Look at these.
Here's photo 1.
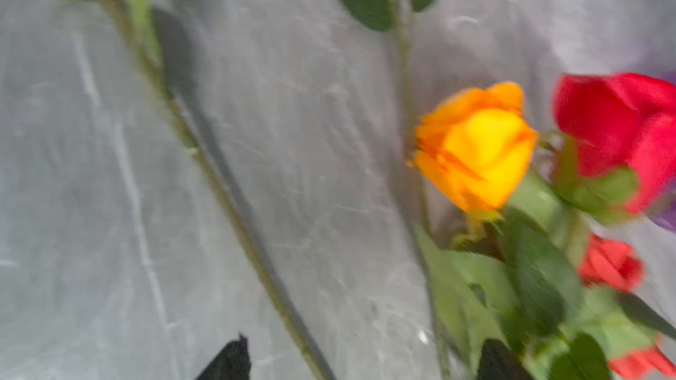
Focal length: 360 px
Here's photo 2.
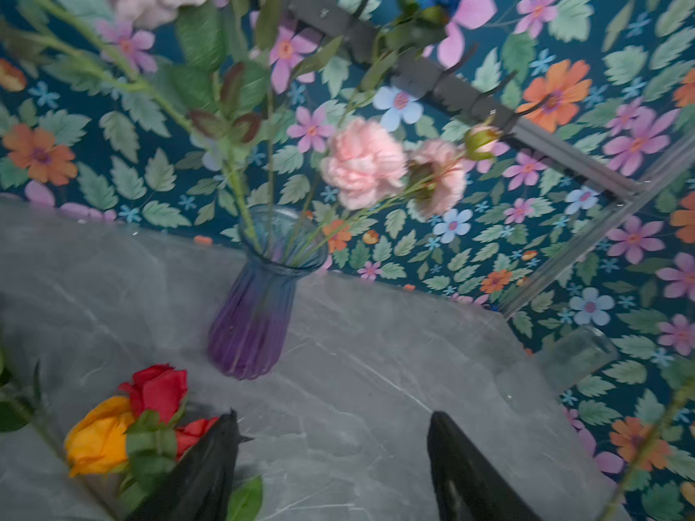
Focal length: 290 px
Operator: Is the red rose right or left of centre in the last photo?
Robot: left
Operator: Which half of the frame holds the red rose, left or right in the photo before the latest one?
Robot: right
